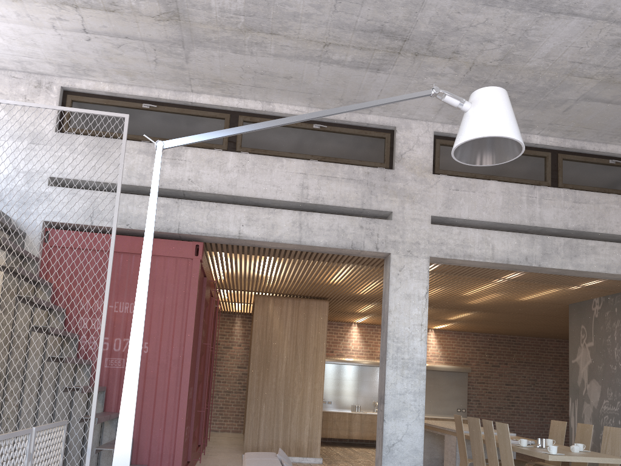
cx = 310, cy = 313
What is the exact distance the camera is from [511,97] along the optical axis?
6.51 meters

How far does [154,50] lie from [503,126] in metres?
4.45

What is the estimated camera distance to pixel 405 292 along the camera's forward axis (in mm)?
6874

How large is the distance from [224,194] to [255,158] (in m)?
0.62

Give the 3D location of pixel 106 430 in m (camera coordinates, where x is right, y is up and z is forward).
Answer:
(-2.39, -1.37, 6.22)

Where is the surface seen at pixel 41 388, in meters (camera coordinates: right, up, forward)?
(-3.13, -0.87, 6.19)

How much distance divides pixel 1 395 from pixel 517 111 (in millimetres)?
7183

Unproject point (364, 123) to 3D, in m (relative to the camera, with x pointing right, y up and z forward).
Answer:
(0.72, 2.54, 7.12)

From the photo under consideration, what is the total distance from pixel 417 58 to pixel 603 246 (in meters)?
3.71

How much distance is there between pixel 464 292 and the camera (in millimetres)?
9350

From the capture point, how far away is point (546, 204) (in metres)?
7.28

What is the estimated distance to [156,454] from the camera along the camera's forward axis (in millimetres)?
6362

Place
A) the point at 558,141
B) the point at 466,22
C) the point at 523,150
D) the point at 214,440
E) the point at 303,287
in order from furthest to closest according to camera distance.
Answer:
the point at 214,440, the point at 303,287, the point at 558,141, the point at 466,22, the point at 523,150

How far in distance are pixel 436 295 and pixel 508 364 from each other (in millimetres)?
6646

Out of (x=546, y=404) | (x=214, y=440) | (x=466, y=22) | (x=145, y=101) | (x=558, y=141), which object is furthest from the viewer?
(x=546, y=404)

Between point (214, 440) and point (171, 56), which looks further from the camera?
point (214, 440)

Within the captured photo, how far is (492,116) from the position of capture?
324 centimetres

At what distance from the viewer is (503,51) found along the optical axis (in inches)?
223

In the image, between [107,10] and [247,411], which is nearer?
[107,10]

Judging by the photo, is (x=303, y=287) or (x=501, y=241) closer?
(x=501, y=241)

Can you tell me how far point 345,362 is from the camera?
14.0 metres

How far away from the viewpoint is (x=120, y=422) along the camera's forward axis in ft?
8.58

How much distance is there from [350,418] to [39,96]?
9691mm
